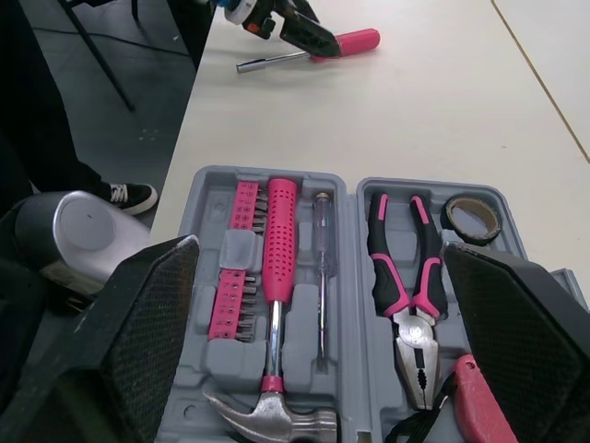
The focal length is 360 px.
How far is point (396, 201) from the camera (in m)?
0.285
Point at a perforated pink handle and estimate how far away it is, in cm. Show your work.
Location: (279, 242)
Edge pixels: (264, 240), (294, 242)
Span in the image = sqrt((294 - 264)**2 + (242 - 240)**2) = 30 px
True span ~ 2.1 cm
Depth = focal length * true span / span in the image = 360 * 2.1 / 30 = 25.2 cm
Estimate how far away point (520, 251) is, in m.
0.253
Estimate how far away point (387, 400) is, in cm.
19.9
